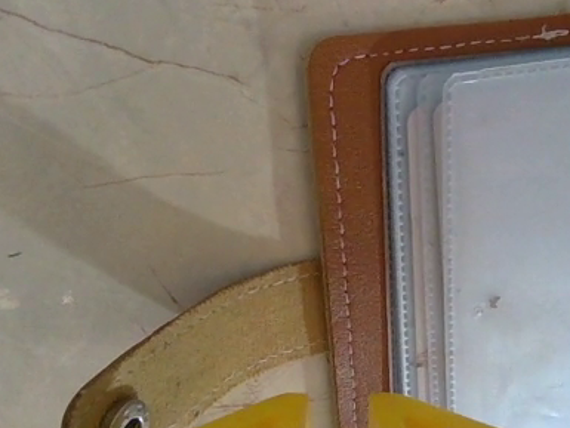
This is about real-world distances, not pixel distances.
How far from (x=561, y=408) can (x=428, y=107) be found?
7.8 cm

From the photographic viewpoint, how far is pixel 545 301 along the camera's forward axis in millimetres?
117

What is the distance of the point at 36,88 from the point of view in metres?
0.095

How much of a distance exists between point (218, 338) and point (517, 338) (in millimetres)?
62

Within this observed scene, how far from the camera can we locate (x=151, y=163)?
0.102 meters

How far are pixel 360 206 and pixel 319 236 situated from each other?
0.011m

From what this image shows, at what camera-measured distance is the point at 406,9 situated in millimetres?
100

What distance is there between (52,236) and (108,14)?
0.127 feet

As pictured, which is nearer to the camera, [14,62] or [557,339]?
[14,62]

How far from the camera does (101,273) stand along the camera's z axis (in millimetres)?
107

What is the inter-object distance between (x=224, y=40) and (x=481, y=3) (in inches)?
1.85

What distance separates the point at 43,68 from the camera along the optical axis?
0.307 feet

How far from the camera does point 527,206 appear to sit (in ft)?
0.357

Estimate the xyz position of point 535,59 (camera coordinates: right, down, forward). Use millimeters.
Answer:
(45, -28, 100)

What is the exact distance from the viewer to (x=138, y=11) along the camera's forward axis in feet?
0.305

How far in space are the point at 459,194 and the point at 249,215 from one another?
0.039 m

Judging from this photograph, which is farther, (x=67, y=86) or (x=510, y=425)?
(x=510, y=425)

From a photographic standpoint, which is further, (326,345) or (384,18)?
(326,345)

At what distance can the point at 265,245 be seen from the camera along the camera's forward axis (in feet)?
0.365

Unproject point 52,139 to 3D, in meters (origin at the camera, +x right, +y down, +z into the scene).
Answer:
(-0.038, -0.012, 0.098)

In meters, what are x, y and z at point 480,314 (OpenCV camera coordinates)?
(0.040, 0.020, 0.115)
